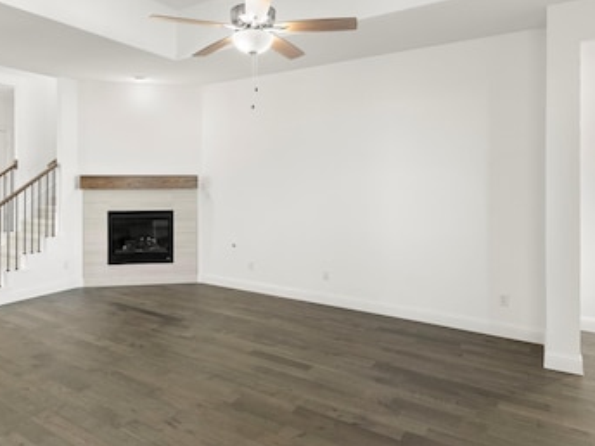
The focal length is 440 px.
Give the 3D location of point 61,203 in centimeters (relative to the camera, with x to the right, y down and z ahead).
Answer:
(-320, -28, 562)

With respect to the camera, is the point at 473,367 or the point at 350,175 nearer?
the point at 473,367

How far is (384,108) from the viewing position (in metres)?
4.95

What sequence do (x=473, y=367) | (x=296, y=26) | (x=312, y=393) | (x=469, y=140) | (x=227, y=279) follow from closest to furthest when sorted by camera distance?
(x=296, y=26)
(x=312, y=393)
(x=473, y=367)
(x=469, y=140)
(x=227, y=279)

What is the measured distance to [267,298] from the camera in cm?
569

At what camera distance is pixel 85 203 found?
229 inches

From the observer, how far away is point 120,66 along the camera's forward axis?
4885 mm

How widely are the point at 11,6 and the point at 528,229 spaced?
483 cm

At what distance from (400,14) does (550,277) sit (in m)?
2.45

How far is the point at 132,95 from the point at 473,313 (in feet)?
16.5

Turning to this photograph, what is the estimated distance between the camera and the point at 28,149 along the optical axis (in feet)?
20.9

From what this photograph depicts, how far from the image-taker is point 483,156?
451cm

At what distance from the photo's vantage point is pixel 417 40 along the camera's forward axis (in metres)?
4.35

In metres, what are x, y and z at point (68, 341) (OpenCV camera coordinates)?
(-2.12, 1.08, 3.95)

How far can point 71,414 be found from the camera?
9.08 ft

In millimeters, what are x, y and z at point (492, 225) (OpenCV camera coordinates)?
(1852, -2, 4528)

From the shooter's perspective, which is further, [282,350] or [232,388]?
[282,350]

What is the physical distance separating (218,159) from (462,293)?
3.52 m

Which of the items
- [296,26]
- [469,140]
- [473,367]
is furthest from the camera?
[469,140]

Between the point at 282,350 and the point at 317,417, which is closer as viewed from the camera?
the point at 317,417

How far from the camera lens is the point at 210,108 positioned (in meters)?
6.16

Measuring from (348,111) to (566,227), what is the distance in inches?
97.1

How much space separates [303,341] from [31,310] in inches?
123
